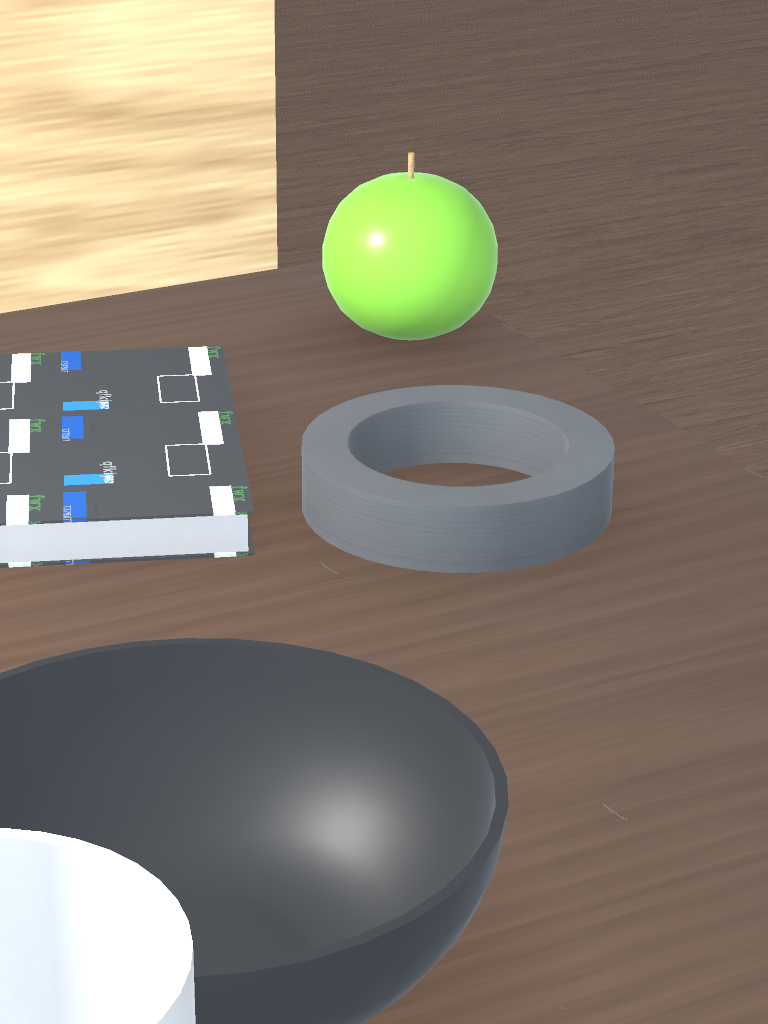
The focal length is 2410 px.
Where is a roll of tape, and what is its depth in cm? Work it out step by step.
Position in the image: (457, 515)
Edge pixels: (302, 479), (612, 479)
Span in the image = 612 - 302 = 310 px
Actual span ≈ 10.5 cm
Depth = focal length · actual span / span in the image = 2410 · 10.5 / 310 = 81.6 cm
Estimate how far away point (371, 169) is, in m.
4.17
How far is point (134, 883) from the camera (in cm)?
42.5
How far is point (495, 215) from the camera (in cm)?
393.8
